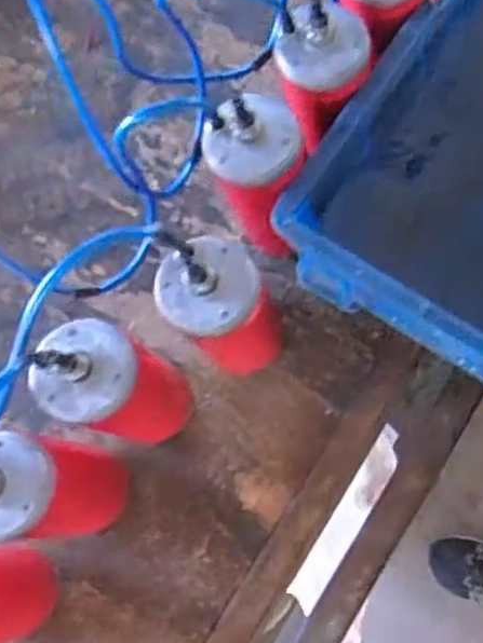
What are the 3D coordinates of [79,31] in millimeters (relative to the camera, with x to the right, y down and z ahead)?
(-164, -303, 793)

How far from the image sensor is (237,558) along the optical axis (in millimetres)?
637

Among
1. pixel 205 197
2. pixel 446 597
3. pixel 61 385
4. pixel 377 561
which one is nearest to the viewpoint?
pixel 61 385

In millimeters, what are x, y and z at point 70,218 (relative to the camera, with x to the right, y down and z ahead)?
(-164, -102, 750)

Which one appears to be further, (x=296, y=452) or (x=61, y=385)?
(x=296, y=452)

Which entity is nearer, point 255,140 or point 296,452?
point 255,140

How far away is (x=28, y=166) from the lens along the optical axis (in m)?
0.76

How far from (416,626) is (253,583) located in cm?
81.5

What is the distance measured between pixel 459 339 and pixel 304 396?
194mm

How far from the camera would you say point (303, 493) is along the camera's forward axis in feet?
2.11

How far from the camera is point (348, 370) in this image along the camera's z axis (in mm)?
659

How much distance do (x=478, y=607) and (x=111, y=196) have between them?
1.02m

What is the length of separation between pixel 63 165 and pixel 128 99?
0.311 feet

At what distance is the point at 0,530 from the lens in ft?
1.67

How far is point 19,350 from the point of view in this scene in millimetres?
500

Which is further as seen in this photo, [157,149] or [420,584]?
[420,584]

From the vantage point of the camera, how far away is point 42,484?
52.1cm

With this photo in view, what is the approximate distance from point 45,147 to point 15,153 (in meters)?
0.03

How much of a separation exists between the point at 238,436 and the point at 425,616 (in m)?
0.84

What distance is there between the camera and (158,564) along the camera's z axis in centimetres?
65.1

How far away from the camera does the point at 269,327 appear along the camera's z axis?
0.67 m

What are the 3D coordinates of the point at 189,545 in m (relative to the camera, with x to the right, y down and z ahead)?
(-0.043, 0.198, 0.650)

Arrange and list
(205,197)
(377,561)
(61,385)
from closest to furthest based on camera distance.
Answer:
1. (61,385)
2. (377,561)
3. (205,197)
